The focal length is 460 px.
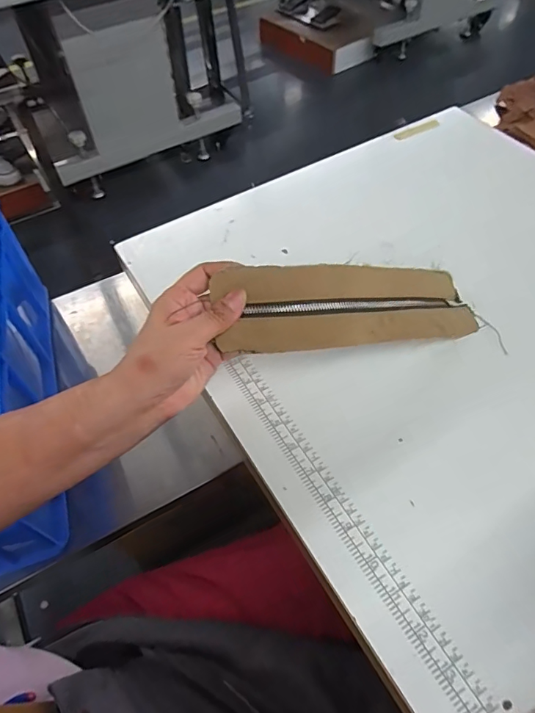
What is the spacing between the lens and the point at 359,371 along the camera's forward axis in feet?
1.354

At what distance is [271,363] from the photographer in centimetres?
42.7

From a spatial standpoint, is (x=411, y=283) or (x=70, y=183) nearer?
(x=411, y=283)

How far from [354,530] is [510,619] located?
111mm

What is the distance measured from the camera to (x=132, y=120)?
1.725 meters

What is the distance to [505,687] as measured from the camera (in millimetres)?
278

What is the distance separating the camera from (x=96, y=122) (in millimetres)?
1676

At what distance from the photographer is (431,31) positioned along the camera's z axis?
231.3 centimetres

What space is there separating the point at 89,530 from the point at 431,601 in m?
0.463

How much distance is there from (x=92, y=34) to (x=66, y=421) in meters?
1.589

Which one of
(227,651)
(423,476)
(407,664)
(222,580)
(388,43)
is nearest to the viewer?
(407,664)

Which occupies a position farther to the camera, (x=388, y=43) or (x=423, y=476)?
(x=388, y=43)

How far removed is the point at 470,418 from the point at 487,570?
0.119 metres

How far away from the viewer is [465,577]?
31.4 cm

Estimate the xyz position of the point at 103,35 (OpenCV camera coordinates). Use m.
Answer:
(-0.518, -1.008, 1.466)

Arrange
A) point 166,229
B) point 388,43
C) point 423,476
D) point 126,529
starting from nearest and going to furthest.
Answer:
1. point 423,476
2. point 166,229
3. point 126,529
4. point 388,43

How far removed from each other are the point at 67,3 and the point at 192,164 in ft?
2.458

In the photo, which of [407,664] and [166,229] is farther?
[166,229]

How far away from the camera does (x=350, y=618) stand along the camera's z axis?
305mm

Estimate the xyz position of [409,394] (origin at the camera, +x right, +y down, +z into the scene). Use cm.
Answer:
(12.3, 3.3, 39.9)

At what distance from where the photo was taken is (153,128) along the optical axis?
177.6 centimetres

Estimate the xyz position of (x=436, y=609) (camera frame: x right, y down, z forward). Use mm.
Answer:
(113, 169, 304)

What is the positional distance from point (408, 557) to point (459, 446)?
10.1cm
